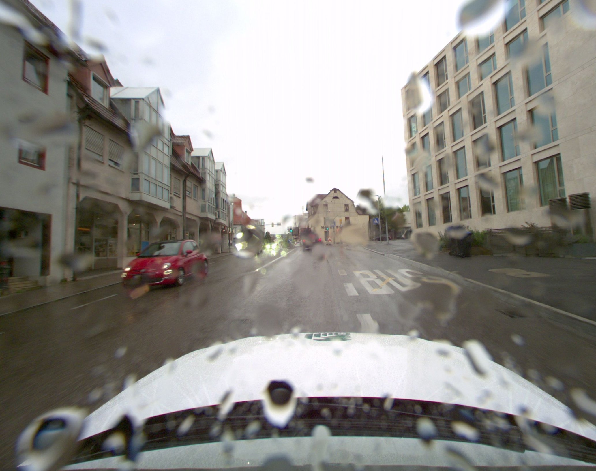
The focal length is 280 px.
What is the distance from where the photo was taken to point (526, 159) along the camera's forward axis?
1852cm

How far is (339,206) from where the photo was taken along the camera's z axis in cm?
6404

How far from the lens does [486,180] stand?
74.2 feet

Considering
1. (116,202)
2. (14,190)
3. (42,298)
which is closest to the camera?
(42,298)

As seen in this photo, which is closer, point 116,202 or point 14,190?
point 14,190

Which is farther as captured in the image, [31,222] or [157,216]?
[157,216]

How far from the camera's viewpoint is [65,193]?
1160cm

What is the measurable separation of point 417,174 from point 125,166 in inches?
1210

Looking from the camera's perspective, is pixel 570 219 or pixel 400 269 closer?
pixel 400 269

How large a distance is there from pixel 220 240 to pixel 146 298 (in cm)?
2274

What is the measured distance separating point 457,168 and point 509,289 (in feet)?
81.6

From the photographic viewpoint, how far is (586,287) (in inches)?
202

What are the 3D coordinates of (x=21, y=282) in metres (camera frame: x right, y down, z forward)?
(-9.17, 1.52, 10.35)

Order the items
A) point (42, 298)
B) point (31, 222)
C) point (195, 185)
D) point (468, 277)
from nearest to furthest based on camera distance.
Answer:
point (468, 277) → point (42, 298) → point (31, 222) → point (195, 185)

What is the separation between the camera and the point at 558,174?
16.6m

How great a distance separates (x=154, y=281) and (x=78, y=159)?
663 cm

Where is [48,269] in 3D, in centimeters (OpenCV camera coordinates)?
(-866, 116, 1071)

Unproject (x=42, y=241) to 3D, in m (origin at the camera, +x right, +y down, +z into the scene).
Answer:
(-8.92, 0.19, 10.76)

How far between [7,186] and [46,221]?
165cm

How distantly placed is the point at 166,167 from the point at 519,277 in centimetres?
1861

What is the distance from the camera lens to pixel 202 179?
25.3 m

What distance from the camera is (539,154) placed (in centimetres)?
1759

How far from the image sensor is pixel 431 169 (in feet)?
99.9
